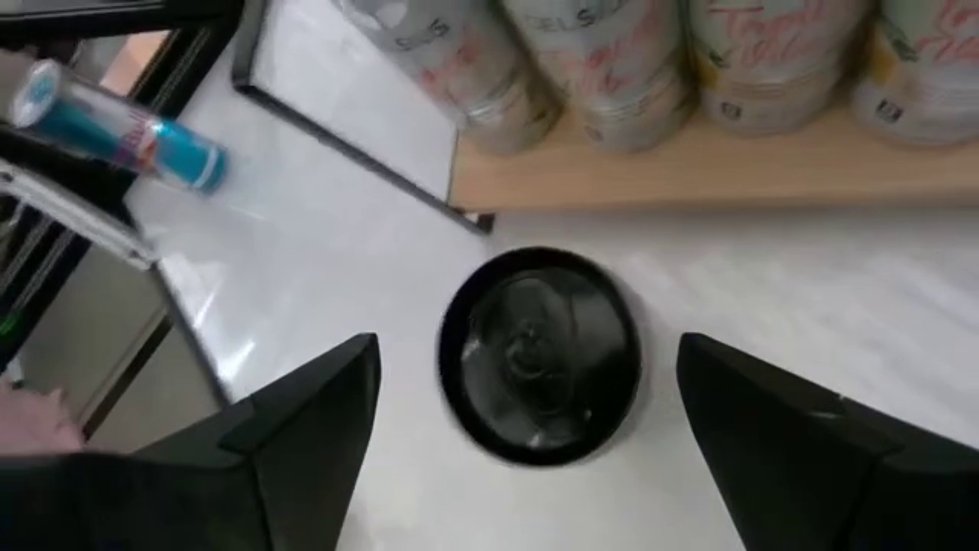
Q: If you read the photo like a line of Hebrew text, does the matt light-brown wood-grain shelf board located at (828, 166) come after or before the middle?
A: Before
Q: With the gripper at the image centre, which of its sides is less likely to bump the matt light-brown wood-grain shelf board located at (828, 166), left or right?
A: Left
